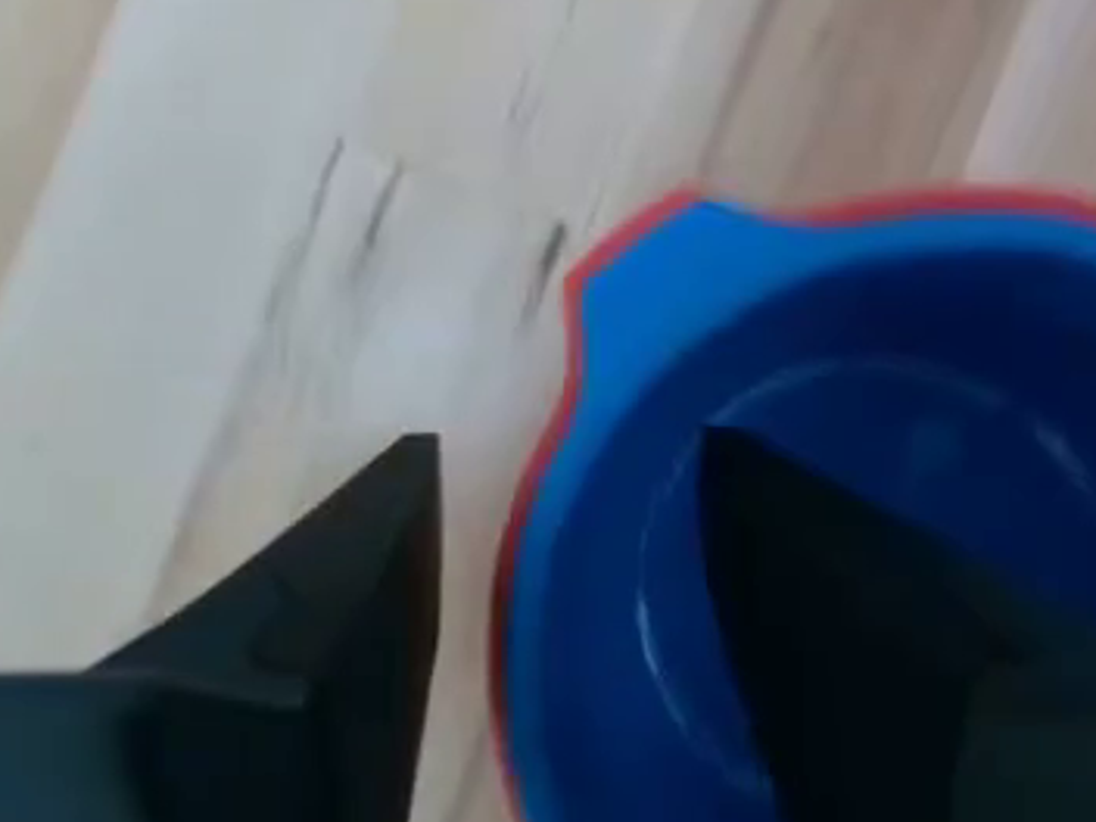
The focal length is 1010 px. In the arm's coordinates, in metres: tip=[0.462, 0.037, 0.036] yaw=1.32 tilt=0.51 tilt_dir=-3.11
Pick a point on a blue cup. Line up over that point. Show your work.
Blue cup: at (1041, 368)
Spot straight below the gripper: (567, 476)
Offset right in the picture ≈ 0.054 m
Offset up in the picture ≈ 0.013 m
Picture right, in the arm's axes = (cos(yaw), sin(yaw)) = (cos(1.32), sin(1.32)) = (0.248, 0.969)
Picture up, in the arm's axes = (-sin(yaw), cos(yaw)) = (-0.969, 0.248)
Move = offset right · picture right + offset up · picture up = 0.054 · (0.248, 0.969) + 0.013 · (-0.969, 0.248) = (0.001, 0.056) m
Goal = tip + move = (0.462, 0.037) + (0.001, 0.056) = (0.463, 0.093) m
Length of the move = √(0.001² + 0.056²) = 0.056 m
Lined up before moving (within 0.02 m)? 0.056 ≥ 0.02, so no
